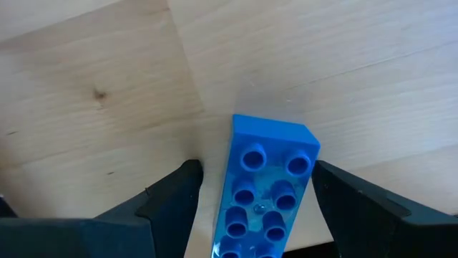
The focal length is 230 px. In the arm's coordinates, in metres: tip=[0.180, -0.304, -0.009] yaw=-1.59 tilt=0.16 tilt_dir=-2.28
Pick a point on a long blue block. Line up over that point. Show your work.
Long blue block: pixel (266, 193)
Spot straight below the gripper: (252, 172)
Offset right in the image ~ 0.002 m
Offset up in the image ~ 0.002 m
Image right, in the arm's axes = (cos(yaw), sin(yaw)) = (cos(-1.59), sin(-1.59)) = (-0.019, -1.000)
Image up, in the arm's axes = (-sin(yaw), cos(yaw)) = (1.000, -0.019)
Move = offset right * image right + offset up * image up = 0.002 * (-0.019, -1.000) + 0.002 * (1.000, -0.019) = (0.002, -0.002) m
Goal = tip + move = (0.180, -0.304) + (0.002, -0.002) = (0.182, -0.306) m
Length of the move = sqrt(0.002**2 + (-0.002)**2) = 0.003 m
Lined up already (within 0.02 m)? 0.003 < 0.02, so yes
